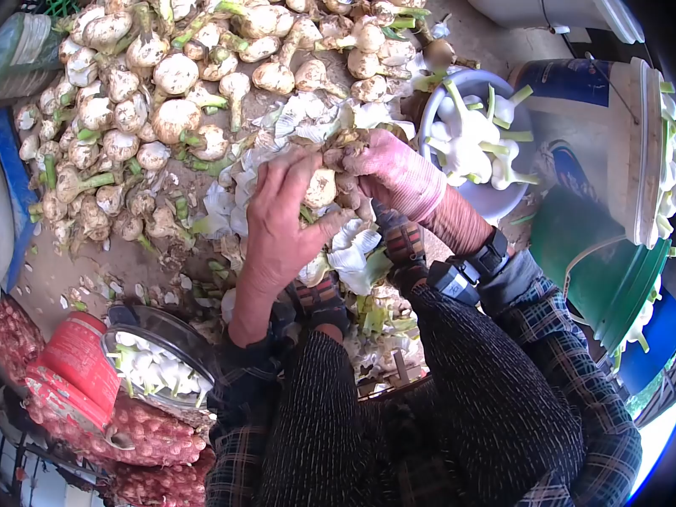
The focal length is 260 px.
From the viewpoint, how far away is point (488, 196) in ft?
1.280

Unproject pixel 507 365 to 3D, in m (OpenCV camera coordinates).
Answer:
(0.133, 0.085, 0.156)

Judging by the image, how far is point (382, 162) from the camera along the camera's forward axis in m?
0.202

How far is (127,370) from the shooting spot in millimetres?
393

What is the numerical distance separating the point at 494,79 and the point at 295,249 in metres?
0.372

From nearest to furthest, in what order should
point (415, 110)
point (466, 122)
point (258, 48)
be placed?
point (258, 48), point (466, 122), point (415, 110)

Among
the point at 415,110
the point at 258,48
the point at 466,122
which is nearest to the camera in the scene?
the point at 258,48

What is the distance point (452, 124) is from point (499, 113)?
0.086 metres

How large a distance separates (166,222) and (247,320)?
0.733ft

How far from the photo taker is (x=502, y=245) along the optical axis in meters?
0.226

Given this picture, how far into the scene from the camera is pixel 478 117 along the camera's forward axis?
0.293 m

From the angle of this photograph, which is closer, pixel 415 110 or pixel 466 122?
pixel 466 122

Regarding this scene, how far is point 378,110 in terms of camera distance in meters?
0.323

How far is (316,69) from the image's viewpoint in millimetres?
261

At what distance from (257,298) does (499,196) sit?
412mm

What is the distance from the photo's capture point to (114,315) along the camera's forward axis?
0.346 m

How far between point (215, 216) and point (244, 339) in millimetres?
176

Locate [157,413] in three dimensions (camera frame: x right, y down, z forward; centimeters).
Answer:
(-61.2, 56.1, 60.3)

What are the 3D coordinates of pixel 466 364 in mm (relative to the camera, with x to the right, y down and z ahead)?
(111, 93, 187)

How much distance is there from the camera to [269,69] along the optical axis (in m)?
0.246

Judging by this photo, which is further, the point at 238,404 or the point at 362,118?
the point at 362,118

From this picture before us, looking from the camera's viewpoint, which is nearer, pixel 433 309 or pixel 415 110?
pixel 433 309

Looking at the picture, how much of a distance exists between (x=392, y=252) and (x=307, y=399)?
258mm
